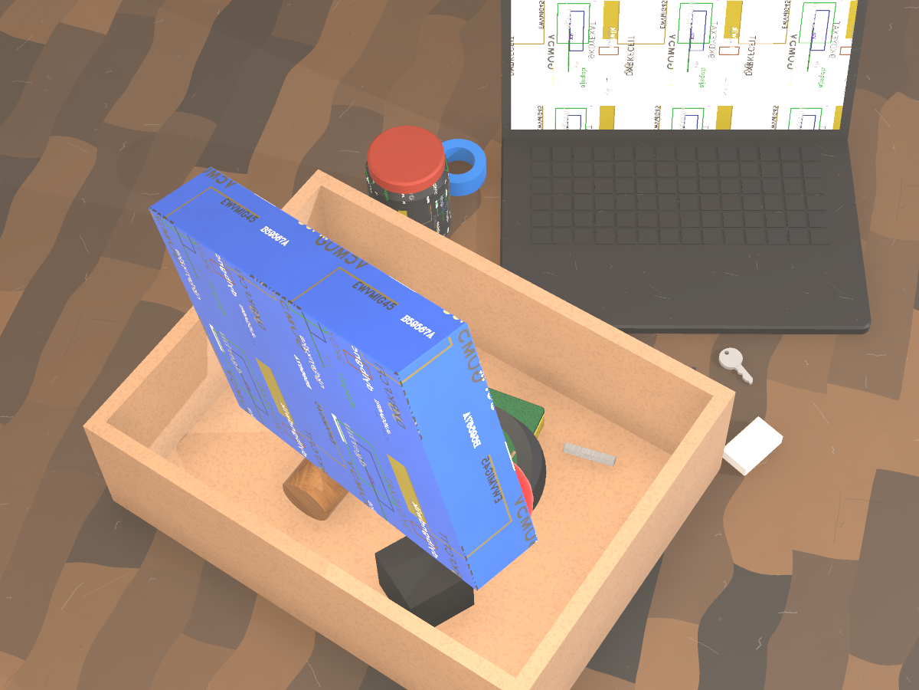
Question: Say how far the spot at pixel 666,54 is from the spot at pixel 567,339. In feet, please. Roughly is fine. Answer in JSON.
Answer: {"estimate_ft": 1}

Question: Determine whether the jar at 410,175 is located at a distance greater than 3.2 ft from the camera. Answer in JSON.
Answer: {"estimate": true}

Question: Report the depth value at the box at 351,372. In feet, please. Roughly is fine. Answer in JSON.
Answer: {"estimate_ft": 4}

Question: Give me the depth of the block at 421,583. In feet, please. Roughly is fine. Answer in JSON.
Answer: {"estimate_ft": 4}

Question: Please report the distance between the lens and the spot at pixel 567,339. In feet, please. Roughly is fine. Answer in JSON.
Answer: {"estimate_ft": 5}

Question: What's the distance to the spot at pixel 685,116 from the camera position in feet? Roughly is fine. Answer in JSON.
Answer: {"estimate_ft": 5}

Question: How far back from the lens is the spot at pixel 381,598 in feet? Roughly is fine. Answer in JSON.
Answer: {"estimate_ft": 4}

